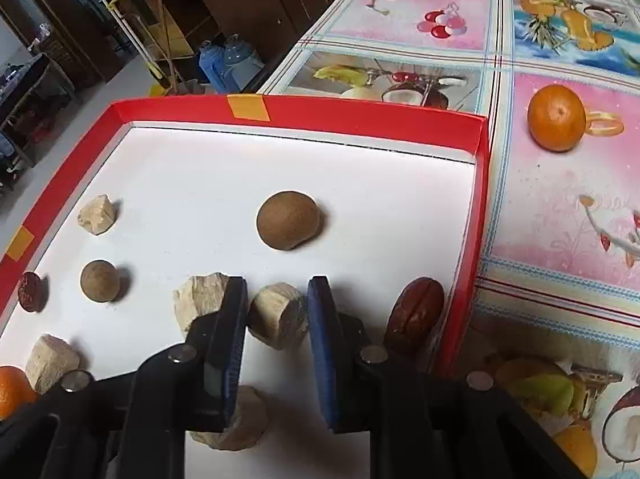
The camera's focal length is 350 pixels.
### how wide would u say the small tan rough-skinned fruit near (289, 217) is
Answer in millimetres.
Around 27 mm.

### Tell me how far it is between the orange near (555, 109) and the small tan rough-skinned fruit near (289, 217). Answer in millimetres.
Around 132 mm.

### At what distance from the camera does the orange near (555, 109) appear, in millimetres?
Around 117 mm.

